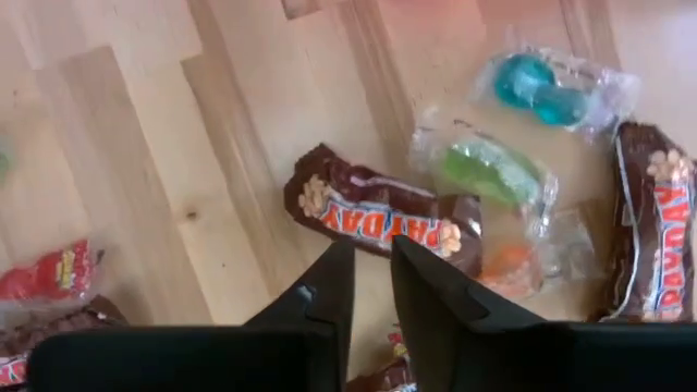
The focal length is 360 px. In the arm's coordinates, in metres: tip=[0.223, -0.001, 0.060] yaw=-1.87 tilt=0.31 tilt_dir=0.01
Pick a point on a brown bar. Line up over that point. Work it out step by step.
Brown bar: pixel (380, 218)
Where the gripper would land: (381, 229)
Error right in the image ≈ -0.001 m
Error up in the image ≈ 0.005 m
Image right, in the arm's axes = (cos(yaw), sin(yaw)) = (cos(-1.87), sin(-1.87)) = (-0.295, -0.956)
Image up, in the arm's axes = (-sin(yaw), cos(yaw)) = (0.956, -0.295)
Move = error right × image right + error up × image up = -0.001 × (-0.295, -0.956) + 0.005 × (0.956, -0.295) = (0.005, -0.001) m
New position = tip + move = (0.223, -0.001) + (0.005, -0.001) = (0.228, -0.002) m
Length of the move = √(0.005² + (-0.001)²) = 0.005 m
Lined up already (within 0.02 m)? 0.005 < 0.02, so yes
